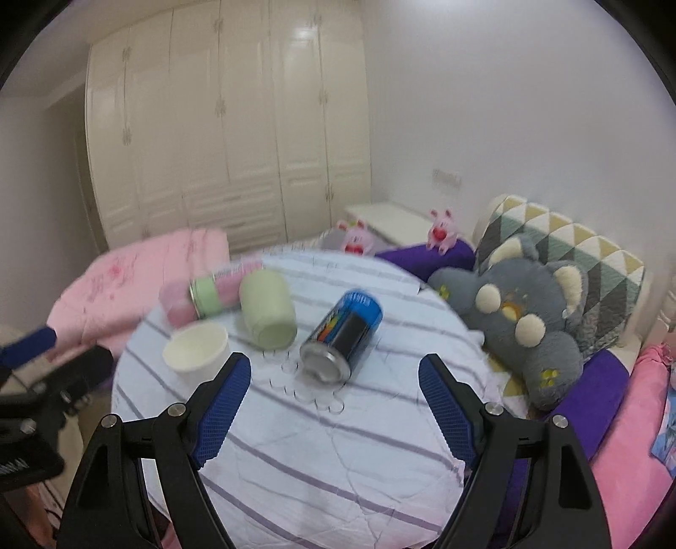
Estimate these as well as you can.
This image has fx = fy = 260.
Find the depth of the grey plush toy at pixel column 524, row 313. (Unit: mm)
roughly 595 mm

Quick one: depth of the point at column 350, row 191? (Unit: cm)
roughly 213.6 cm

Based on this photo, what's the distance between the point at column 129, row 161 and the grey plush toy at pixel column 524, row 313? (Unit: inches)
roughly 97.7 in

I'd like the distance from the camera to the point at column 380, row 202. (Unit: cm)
roughly 193.9 cm

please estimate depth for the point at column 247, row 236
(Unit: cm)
roughly 202.4 cm

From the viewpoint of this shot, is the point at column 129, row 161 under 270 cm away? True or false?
true

